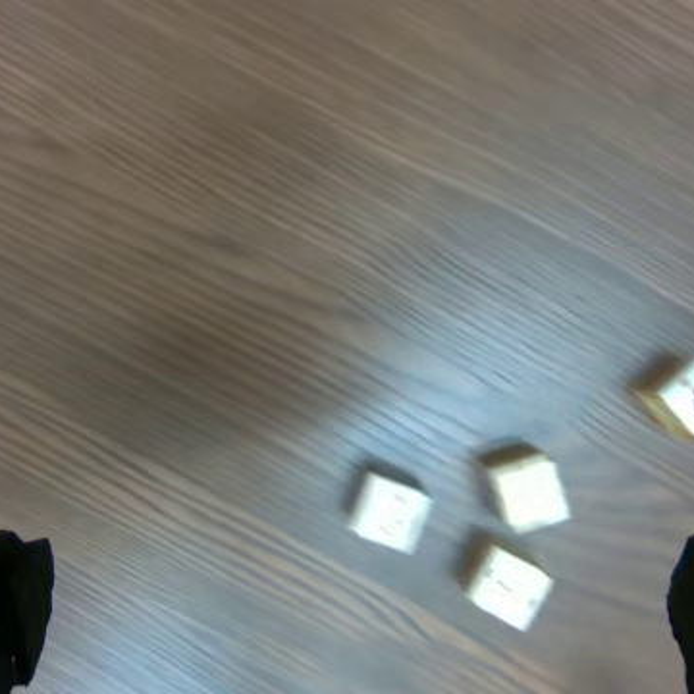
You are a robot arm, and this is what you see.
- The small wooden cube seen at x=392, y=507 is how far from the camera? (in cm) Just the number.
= 30.6
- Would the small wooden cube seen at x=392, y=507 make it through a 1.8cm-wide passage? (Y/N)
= N
